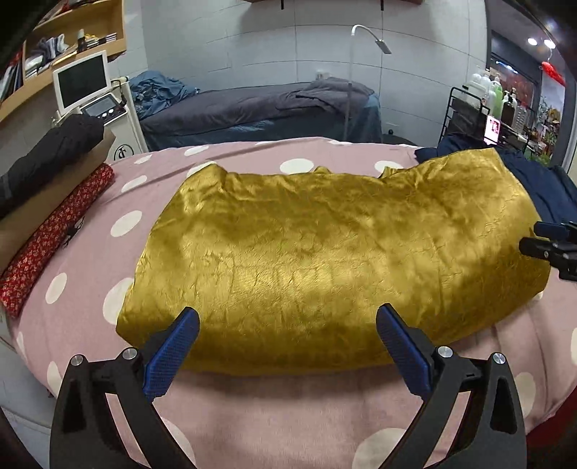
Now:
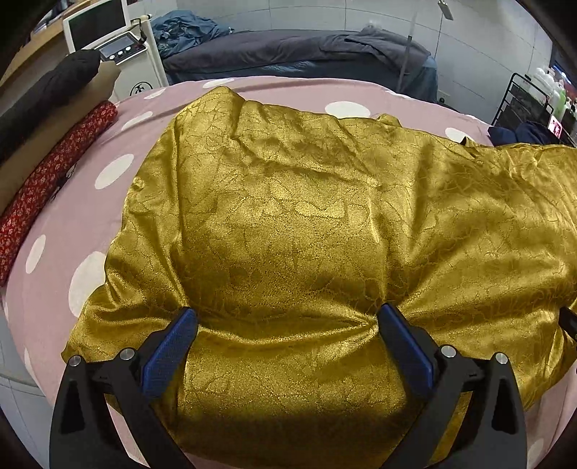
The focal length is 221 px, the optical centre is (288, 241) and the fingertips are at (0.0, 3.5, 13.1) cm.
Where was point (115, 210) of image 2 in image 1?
[137, 252]
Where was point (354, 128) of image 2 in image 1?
[297, 181]
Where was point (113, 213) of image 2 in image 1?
[135, 254]
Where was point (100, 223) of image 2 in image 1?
[123, 262]
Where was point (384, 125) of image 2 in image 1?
[318, 174]
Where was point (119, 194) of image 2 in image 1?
[137, 241]
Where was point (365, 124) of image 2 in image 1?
[304, 177]
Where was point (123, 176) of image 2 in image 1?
[137, 227]
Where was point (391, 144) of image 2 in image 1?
[321, 188]
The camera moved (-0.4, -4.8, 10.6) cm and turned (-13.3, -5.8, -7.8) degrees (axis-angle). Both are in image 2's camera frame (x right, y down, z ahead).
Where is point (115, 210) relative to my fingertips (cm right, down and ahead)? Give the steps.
In image 1: (137, 252)
Lens distortion: too large to triangulate
Estimated depth ≈ 19.4 cm
Right of the camera ≈ -19.7 cm
Down from the camera ≈ -3.5 cm
From the fingertips = (right, down, depth) - fingertips = (-19.7, -3.5, 19.4) - (0.0, 3.5, 13.1) = (-19.7, -7.0, 6.3) cm
Between the fingers? no
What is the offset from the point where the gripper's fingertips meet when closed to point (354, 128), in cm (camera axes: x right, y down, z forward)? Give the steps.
In image 1: (297, 181)
Lens distortion: too large to triangulate
Estimated depth ≈ 14.5 cm
Right of the camera ≈ 5.0 cm
Down from the camera ≈ -8.4 cm
From the fingertips = (right, down, depth) - fingertips = (5.0, -8.4, 14.5) - (0.0, 3.5, 13.1) = (5.0, -11.9, 1.4) cm
Between the fingers? no
